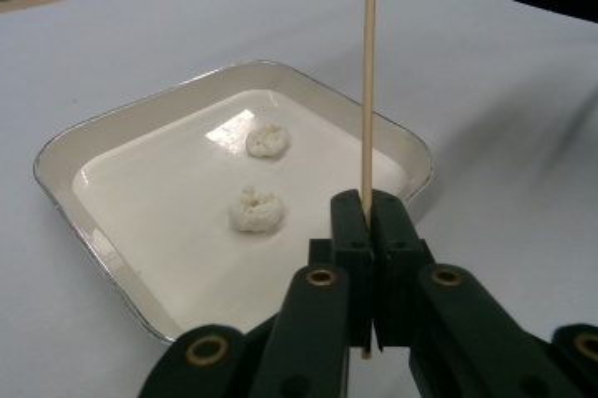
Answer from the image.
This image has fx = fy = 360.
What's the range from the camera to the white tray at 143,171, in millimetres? Roughly 187 mm from the viewpoint.
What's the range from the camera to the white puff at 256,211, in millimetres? Roughly 158 mm from the viewpoint.
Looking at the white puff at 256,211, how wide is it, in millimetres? About 23 mm.
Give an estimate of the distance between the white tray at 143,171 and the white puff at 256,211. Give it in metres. approx 0.074 m
